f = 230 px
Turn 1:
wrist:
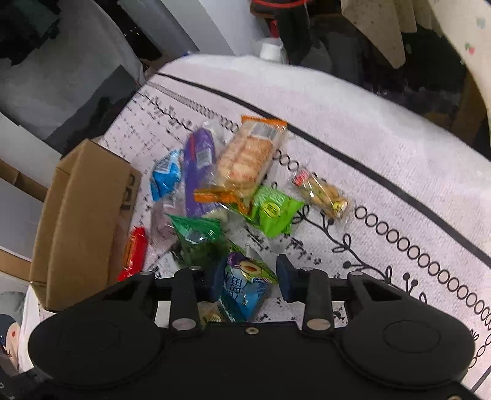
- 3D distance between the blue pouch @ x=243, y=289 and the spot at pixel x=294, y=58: 654 millimetres.
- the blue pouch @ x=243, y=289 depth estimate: 154 millimetres.
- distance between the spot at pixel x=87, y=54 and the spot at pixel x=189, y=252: 1989 millimetres.
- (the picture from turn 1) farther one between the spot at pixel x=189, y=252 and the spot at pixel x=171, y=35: The spot at pixel x=171, y=35.
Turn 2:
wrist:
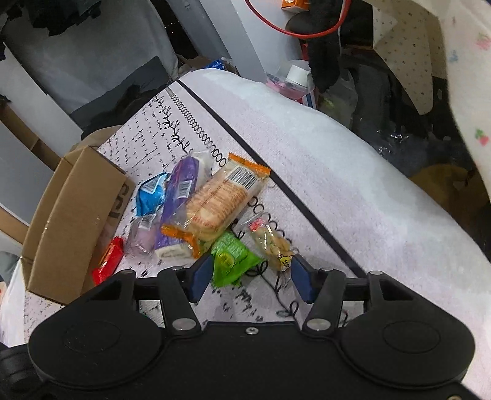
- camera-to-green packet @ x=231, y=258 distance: 172 millimetres.
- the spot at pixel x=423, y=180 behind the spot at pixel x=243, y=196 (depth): 398 millimetres.
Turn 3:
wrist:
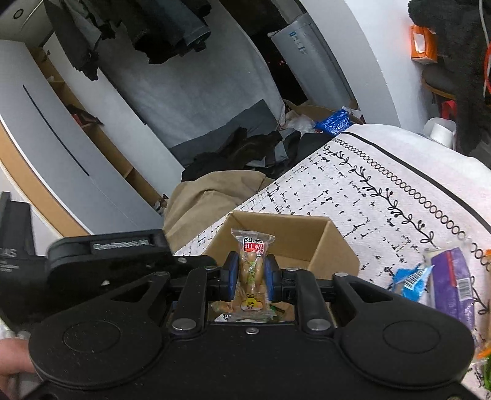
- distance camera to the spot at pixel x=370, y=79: 637 millimetres.
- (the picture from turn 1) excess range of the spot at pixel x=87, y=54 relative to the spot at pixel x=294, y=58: 585 millimetres.
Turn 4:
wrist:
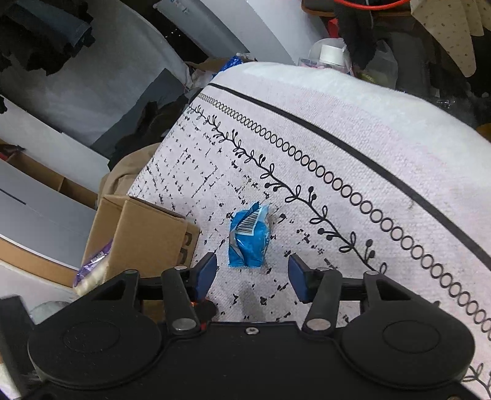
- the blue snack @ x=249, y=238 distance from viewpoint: 185 millimetres.
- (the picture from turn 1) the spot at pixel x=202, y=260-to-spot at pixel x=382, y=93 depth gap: 448 millimetres.
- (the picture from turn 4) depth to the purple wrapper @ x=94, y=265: 250 millimetres.
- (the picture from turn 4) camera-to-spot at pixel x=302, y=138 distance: 215 millimetres.
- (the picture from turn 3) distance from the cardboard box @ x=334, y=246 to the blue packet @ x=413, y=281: 89 millimetres.
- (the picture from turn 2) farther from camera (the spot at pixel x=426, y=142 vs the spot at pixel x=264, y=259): The spot at pixel x=426, y=142.
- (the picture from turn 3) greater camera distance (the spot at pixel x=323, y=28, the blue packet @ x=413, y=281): The spot at pixel x=323, y=28.
